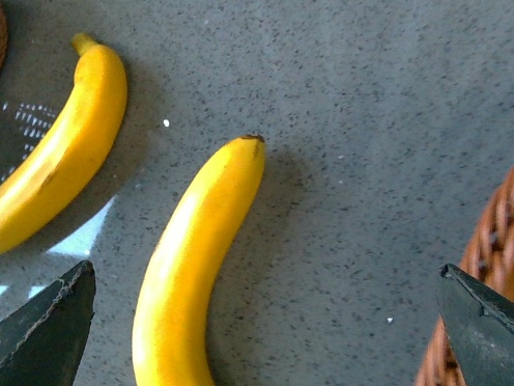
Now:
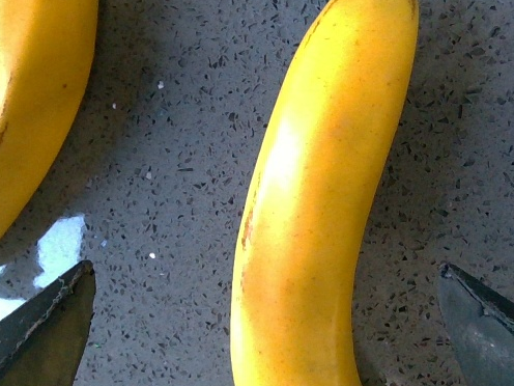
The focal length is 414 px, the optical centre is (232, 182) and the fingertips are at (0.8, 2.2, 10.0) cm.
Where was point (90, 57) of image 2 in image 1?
[109, 148]
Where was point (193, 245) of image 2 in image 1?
[136, 262]
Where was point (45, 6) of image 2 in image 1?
[93, 120]
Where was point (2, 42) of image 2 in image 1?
[67, 132]
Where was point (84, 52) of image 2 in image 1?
[107, 145]
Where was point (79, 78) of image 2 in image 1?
[100, 157]
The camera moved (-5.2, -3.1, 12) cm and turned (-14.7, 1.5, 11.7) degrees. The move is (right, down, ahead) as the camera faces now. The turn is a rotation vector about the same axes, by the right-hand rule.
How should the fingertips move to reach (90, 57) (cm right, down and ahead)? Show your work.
In image 1: (109, 148)
Lens distortion: small, but the shift is too small to rely on once the turn is undone
Depth ~ 16.1 cm
Right of the camera = (x - centre x) * depth / focal length = (90 - 232) * 16.1 / 414 = -5.5 cm
Down from the camera = (y - centre y) * depth / focal length = (57 - 182) * 16.1 / 414 = -4.9 cm
Offset = (right, down, depth) - fingertips = (-5.5, -4.9, 16.1) - (0.8, 2.2, 10.0) = (-6.3, -7.1, 6.1) cm
Between the fingers? no
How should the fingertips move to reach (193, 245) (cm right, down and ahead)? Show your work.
In image 1: (136, 262)
Lens distortion: small
With the camera's turn undone = (136, 262) rotated by (14.7, -1.5, -11.7) degrees = (134, 174)
Shift in y = 174 - 245 = -71 px
Pixels from centre = 174 - 182 = -8 px
Depth = (focal length * move down - pixels from centre * move ahead) / shift = (414 * (-3.1) - (-8) * 12) / (-71) = (-1283.4 - (-96)) / (-71) = -1187.4 / (-71) = 16.7 cm
Right of the camera = (x - centre x) * depth / focal length = (193 - 232) * 16.7 / 414 = -1.6 cm
Down from the camera = (y - centre y) * depth / focal length = (245 - 182) * 16.7 / 414 = 2.5 cm
Offset = (right, down, depth) - fingertips = (-1.6, 2.5, 16.7) - (0.8, 2.2, 10.0) = (-2.4, 0.3, 6.7) cm
Between the fingers? no
